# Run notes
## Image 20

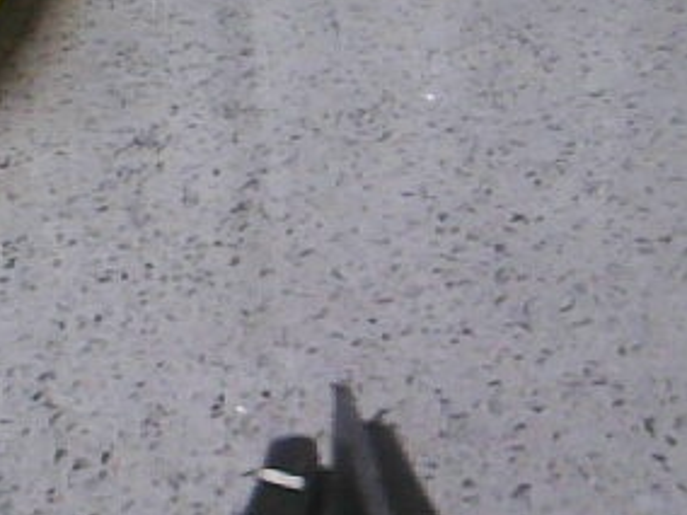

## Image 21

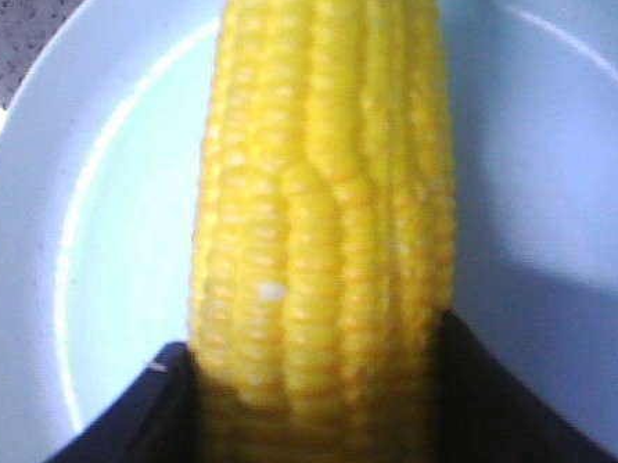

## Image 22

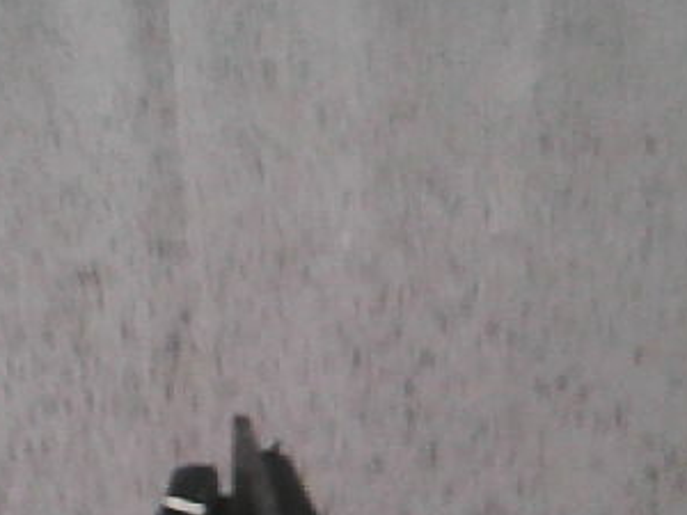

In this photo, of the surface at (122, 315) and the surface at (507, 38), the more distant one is the surface at (507, 38).
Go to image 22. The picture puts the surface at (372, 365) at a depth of 25 cm.
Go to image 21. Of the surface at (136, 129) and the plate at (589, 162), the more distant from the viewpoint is the surface at (136, 129).
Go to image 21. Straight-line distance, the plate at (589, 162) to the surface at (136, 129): 11 cm.
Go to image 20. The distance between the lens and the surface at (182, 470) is 19 cm.
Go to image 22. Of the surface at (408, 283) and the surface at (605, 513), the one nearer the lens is the surface at (605, 513).
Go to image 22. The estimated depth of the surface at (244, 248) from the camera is 29 cm.
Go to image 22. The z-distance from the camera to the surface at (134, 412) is 23 cm.
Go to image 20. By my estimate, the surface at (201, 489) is 18 cm from the camera.
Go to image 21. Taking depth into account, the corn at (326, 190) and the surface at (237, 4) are 4 cm apart.
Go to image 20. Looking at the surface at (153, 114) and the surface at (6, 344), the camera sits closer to the surface at (6, 344).
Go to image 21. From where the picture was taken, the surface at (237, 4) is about 11 cm away.
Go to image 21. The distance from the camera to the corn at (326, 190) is 10 cm.
